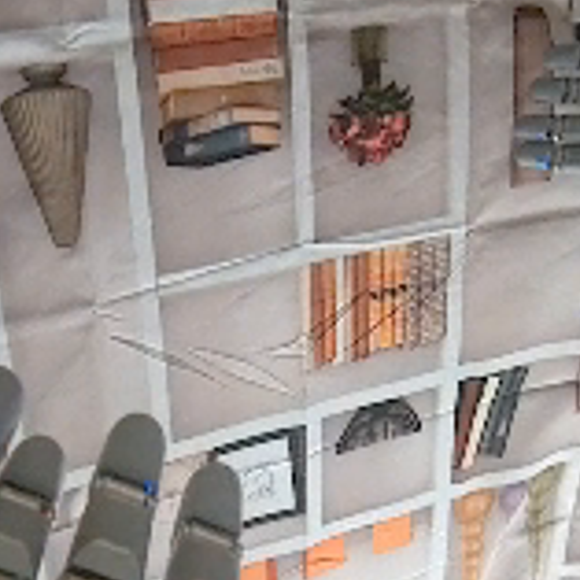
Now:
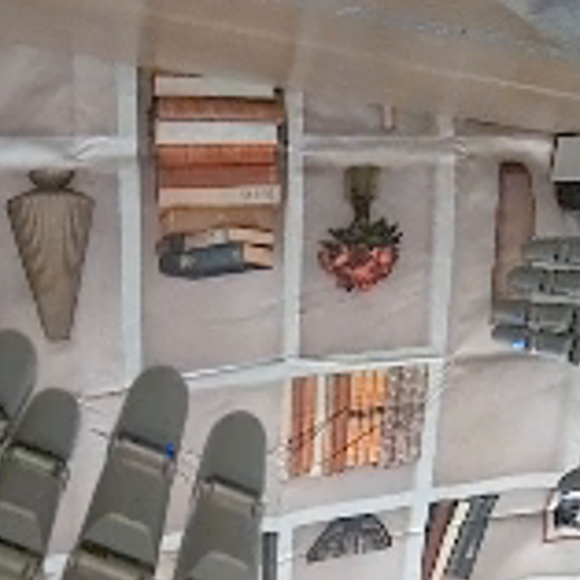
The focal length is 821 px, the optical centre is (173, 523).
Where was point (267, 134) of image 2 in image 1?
[266, 2]
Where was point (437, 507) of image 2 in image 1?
[466, 385]
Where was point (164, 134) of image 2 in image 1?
[157, 13]
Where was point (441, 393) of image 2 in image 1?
[464, 265]
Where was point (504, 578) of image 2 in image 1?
[538, 452]
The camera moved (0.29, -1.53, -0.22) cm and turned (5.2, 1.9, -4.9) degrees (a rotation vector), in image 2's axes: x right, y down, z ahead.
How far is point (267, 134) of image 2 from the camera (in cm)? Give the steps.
Match in image 1: (266, 2)
Lens distortion: small, but non-square pixels can throw off triangulation
Depth ≈ 78.0 cm
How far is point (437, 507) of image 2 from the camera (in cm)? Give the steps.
Match in image 1: (466, 385)
Lens distortion: small, but non-square pixels can throw off triangulation
Depth ≈ 99.5 cm
